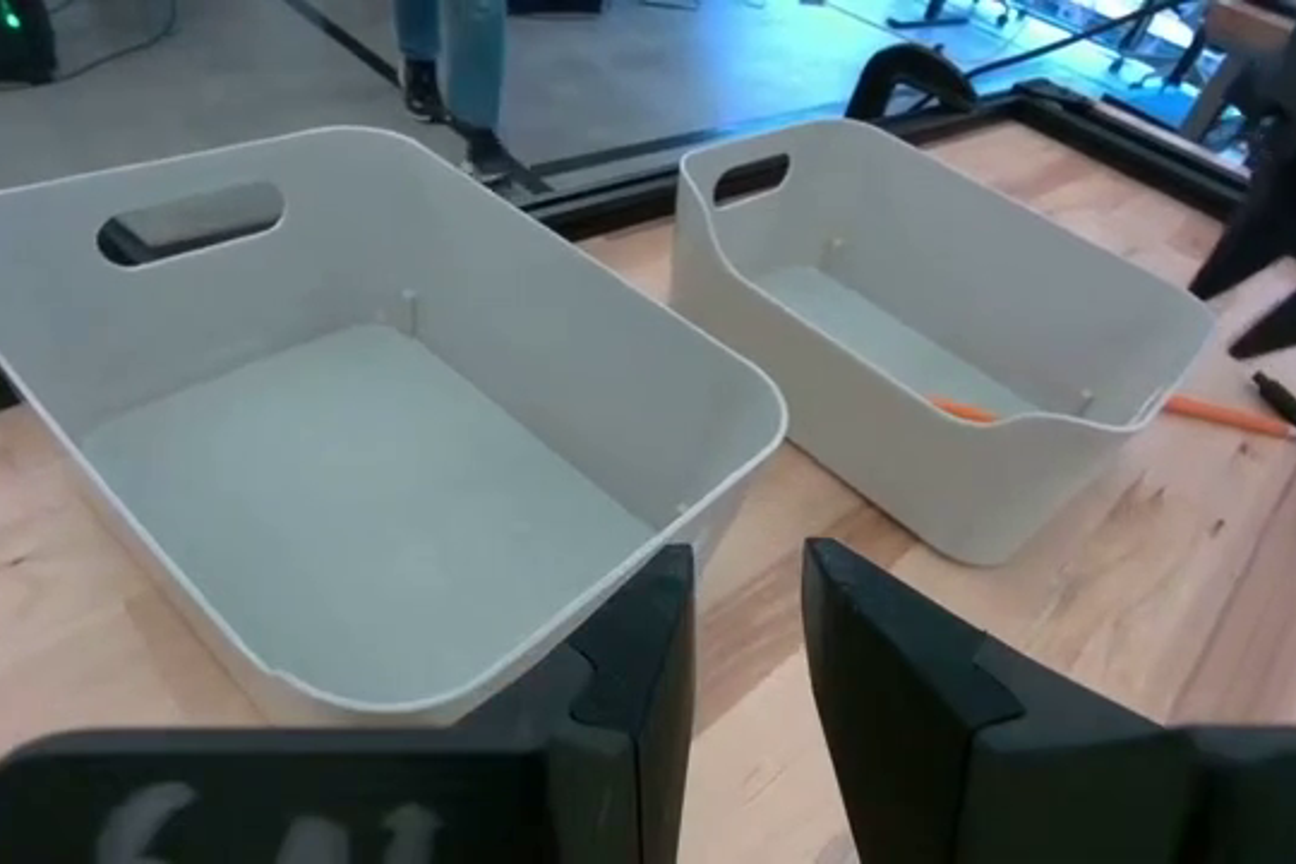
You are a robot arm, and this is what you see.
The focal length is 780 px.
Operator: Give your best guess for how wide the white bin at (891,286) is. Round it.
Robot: 19 cm
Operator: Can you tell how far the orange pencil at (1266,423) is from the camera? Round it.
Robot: About 41 cm from the camera.
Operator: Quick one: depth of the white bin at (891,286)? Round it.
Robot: It's about 39 cm away.
